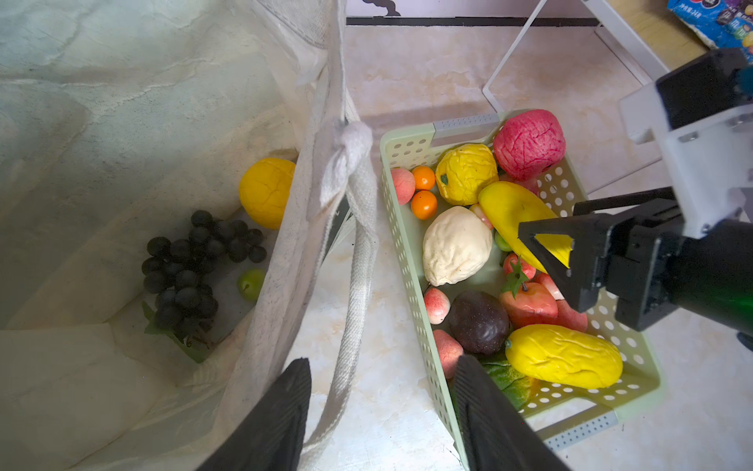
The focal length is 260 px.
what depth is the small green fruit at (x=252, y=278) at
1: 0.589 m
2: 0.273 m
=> 2
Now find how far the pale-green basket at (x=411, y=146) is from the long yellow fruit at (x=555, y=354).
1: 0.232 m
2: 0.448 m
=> 1
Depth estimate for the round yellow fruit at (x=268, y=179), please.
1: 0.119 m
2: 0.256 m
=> 2
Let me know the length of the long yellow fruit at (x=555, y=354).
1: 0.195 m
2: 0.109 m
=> 2
